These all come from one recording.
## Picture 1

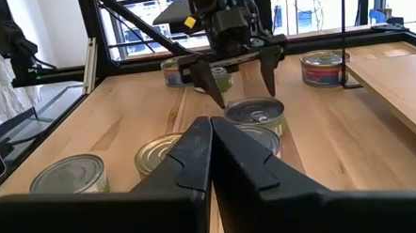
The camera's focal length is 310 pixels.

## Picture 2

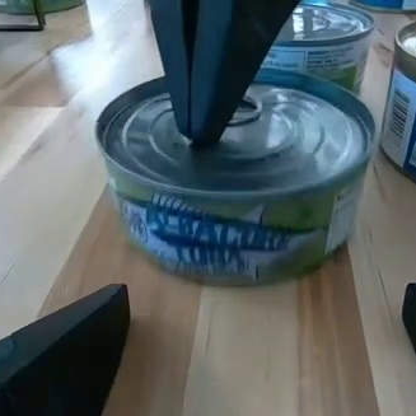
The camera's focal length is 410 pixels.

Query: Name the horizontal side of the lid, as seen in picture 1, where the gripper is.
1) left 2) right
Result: 2
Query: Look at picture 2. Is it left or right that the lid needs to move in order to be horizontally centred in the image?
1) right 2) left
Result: 2
